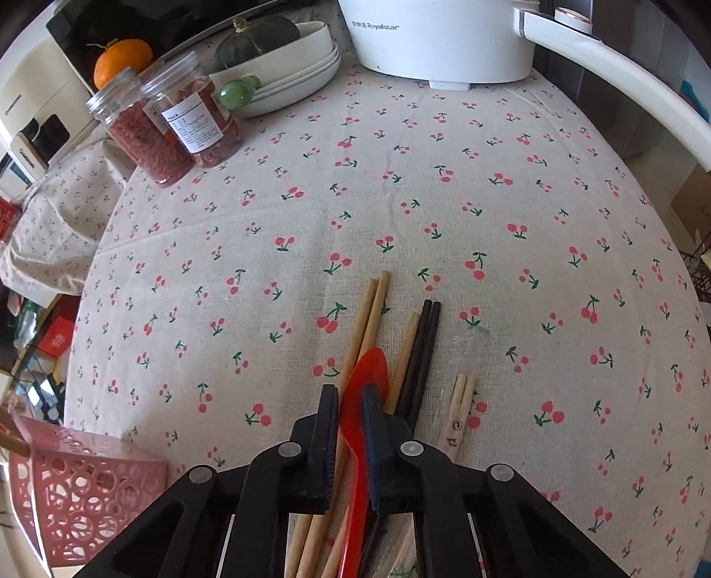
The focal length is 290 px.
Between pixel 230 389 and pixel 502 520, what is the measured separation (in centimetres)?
14.7

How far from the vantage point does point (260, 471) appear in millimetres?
63

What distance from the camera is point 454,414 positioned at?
0.12m

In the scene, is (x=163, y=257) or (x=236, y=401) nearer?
(x=236, y=401)

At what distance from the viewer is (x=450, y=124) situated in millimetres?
211

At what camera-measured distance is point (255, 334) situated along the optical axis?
6.30 inches

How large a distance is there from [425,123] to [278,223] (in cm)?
14.8

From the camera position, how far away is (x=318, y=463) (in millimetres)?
71

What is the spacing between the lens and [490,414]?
0.381 ft

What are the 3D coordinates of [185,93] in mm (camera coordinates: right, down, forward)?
(-142, -173, 177)

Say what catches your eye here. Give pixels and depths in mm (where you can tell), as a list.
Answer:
- red spoon (355,412)
- scattered chopsticks (373,313): 148 mm
- jars (173,120): 191 mm

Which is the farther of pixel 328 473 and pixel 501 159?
pixel 501 159

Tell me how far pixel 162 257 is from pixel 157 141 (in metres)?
0.12

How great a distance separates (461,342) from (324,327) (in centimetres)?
7.1

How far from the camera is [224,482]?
6.3 centimetres

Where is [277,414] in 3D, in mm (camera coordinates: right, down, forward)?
(-40, 64, 136)

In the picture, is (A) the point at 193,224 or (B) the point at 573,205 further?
(A) the point at 193,224

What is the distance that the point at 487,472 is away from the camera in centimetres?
6.3
